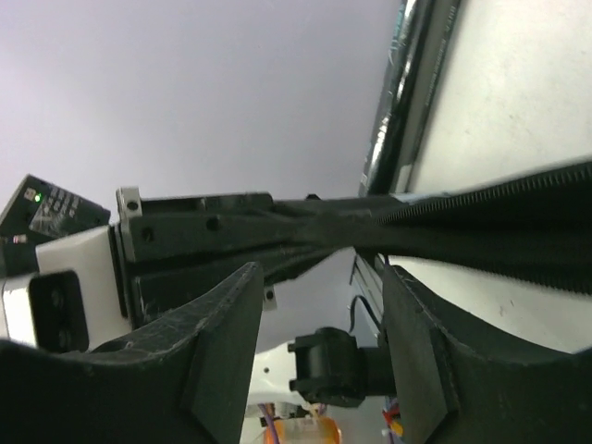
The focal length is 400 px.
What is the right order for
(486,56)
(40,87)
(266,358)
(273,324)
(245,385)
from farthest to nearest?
(273,324), (40,87), (266,358), (486,56), (245,385)

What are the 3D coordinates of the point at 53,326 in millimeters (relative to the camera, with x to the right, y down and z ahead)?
(-104, 45, 180)

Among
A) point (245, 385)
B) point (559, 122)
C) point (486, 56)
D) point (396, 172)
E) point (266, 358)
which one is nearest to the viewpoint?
point (245, 385)

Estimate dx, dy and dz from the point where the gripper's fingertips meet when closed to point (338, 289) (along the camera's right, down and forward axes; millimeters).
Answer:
(78, 119, 669)

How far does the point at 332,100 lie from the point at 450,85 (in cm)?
22.2

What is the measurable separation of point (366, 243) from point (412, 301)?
79mm

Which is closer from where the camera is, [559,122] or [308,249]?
[308,249]

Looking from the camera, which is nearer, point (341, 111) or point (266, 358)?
point (266, 358)

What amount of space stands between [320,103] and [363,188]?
6.65 inches

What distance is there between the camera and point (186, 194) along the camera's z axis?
0.694 meters

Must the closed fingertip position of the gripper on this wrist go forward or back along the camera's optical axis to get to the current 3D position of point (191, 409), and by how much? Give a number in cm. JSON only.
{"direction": "back", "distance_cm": 7.9}

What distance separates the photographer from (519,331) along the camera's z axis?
1.050 feet

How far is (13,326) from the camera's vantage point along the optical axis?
0.545 feet

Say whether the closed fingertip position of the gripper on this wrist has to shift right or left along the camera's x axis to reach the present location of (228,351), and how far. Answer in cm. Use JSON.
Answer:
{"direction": "left", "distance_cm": 2.6}

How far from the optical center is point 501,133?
0.361 metres

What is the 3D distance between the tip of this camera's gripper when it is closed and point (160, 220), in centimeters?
9.9

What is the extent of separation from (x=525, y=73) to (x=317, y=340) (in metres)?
0.362

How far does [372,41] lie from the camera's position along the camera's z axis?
60.2 centimetres

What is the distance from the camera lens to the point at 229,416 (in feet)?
0.321

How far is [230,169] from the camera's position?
0.681 metres

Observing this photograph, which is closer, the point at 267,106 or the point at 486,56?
the point at 486,56

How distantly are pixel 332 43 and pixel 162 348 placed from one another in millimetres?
605

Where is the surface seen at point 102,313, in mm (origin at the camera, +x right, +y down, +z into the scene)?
(-94, 45, 204)

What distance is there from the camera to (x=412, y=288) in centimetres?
11.1

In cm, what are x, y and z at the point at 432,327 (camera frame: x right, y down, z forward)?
(2.9, 2.2, 8.2)

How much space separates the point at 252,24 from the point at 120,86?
21.1 centimetres

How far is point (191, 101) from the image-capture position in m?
0.621
